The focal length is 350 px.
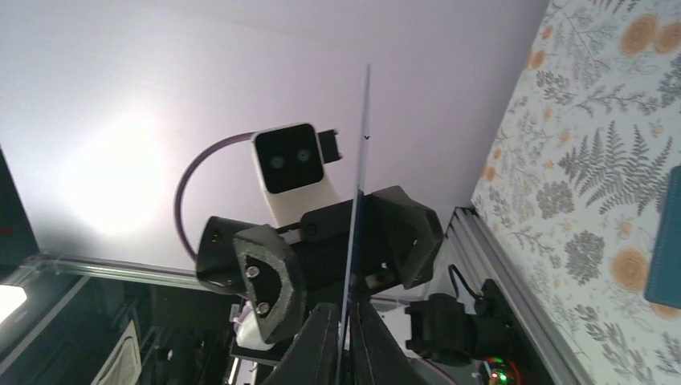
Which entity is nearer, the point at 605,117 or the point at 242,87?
the point at 605,117

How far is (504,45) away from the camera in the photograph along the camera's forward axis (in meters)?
0.588

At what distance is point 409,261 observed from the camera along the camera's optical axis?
19.7 cm

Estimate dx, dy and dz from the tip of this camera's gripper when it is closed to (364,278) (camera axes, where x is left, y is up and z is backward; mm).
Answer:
(-13, -22, -136)

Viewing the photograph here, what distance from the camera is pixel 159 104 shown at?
24.70 inches

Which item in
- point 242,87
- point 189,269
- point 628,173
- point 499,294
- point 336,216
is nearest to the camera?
point 336,216

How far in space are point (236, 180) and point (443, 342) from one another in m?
0.492

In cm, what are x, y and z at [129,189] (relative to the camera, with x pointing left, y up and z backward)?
(44.3, 1.2, -71.5)

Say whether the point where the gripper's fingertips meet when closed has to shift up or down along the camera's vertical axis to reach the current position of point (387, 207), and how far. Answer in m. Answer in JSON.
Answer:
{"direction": "up", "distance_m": 0.027}

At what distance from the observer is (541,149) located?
0.502 meters

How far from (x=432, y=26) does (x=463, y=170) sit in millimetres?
286

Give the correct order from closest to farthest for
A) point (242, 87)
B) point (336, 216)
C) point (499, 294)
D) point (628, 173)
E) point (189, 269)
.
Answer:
point (336, 216) → point (628, 173) → point (499, 294) → point (242, 87) → point (189, 269)

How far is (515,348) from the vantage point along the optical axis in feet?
1.584

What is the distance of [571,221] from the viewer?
0.427 m

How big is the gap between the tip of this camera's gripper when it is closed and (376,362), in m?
0.036

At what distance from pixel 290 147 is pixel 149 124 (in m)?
0.542

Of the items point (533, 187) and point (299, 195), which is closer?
point (299, 195)

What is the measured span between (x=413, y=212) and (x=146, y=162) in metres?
0.670

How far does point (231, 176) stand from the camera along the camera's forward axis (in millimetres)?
708

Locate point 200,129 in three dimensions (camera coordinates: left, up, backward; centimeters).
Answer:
(26.9, 12.6, -65.3)

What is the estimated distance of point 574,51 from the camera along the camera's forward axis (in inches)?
18.23

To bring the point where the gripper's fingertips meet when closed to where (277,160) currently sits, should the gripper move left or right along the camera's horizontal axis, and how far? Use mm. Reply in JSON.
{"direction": "left", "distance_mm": 44}

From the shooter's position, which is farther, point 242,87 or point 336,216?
point 242,87

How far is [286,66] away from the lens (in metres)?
0.600

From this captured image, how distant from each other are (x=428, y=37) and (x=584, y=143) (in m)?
0.301

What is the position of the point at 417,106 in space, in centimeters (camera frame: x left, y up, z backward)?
(-14.0, 16.6, -64.0)

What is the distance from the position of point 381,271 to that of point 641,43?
38.5 centimetres
